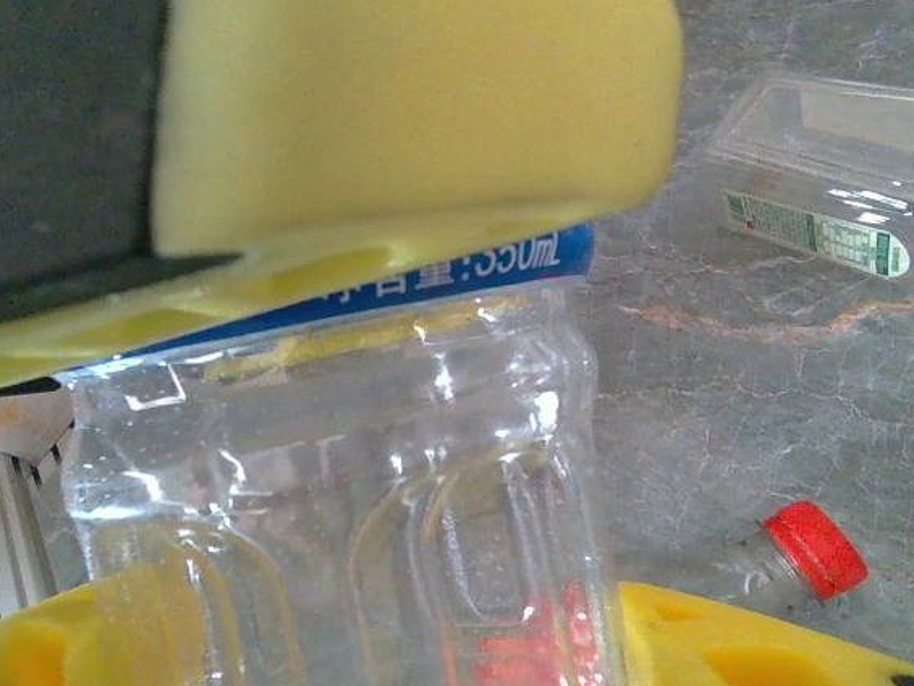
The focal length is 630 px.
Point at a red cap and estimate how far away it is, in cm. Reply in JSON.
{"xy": [804, 533], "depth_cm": 20.4}
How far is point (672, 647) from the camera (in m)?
0.068
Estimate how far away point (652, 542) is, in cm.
26.8
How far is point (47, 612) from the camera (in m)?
0.076
